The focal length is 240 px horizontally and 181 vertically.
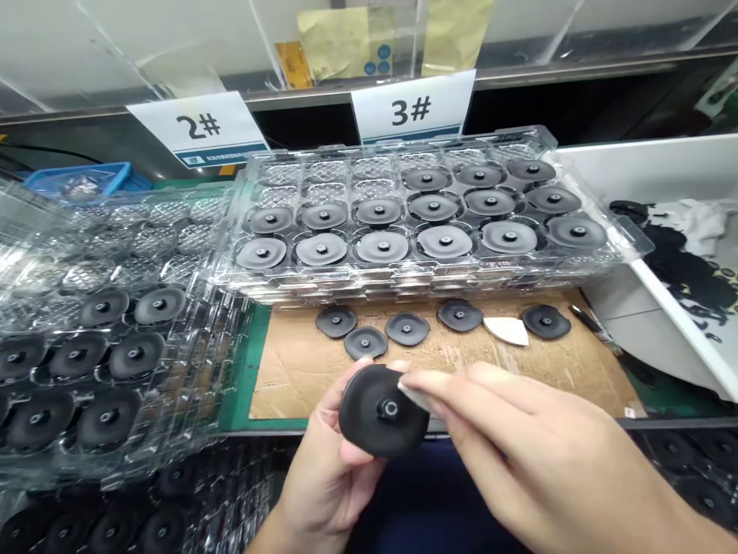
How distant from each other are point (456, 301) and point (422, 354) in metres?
0.12

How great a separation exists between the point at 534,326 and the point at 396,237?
266mm

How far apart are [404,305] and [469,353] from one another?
0.13 metres

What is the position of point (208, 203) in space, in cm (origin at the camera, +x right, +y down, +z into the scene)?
(-27.3, -16.5, 40.3)

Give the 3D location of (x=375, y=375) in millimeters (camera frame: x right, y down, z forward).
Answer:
(4, 87, 159)

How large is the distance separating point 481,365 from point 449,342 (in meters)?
0.24

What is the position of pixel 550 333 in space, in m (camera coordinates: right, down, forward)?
(0.258, 0.106, 0.340)

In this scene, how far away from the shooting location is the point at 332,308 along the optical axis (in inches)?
15.03

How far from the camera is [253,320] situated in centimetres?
39.7

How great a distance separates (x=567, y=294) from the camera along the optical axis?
381mm

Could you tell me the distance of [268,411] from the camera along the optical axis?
323 millimetres

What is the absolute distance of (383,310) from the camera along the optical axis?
1.280ft

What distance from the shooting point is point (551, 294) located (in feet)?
1.25

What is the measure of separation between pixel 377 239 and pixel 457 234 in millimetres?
96

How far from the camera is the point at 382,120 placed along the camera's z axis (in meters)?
0.46

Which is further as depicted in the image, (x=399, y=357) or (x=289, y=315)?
(x=289, y=315)

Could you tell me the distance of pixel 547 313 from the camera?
1.180 ft

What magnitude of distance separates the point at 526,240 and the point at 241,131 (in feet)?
1.90

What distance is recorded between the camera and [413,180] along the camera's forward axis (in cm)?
34.9
